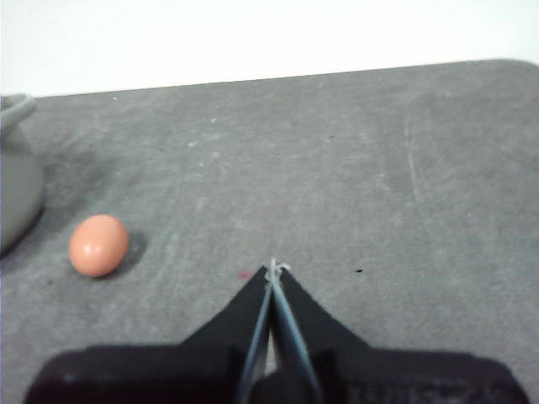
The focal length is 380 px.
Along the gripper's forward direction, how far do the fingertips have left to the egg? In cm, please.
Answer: 14.4
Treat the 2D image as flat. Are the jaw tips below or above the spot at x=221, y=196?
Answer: below
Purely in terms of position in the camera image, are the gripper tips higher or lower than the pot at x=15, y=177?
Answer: lower
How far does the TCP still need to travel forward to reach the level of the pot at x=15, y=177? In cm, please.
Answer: 19.6
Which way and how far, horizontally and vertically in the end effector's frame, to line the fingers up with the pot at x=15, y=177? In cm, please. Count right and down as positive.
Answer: [-22.2, 2.7]
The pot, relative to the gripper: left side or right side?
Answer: left
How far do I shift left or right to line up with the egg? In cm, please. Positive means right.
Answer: -13.5
